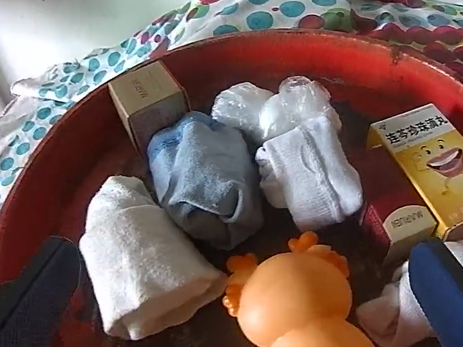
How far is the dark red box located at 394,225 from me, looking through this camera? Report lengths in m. 0.187
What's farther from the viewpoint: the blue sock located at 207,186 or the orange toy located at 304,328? blue sock
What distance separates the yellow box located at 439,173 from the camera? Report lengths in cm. 20.5
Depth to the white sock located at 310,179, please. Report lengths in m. 0.197
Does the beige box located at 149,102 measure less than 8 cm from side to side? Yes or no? Yes
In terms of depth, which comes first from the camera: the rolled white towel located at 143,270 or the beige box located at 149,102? rolled white towel
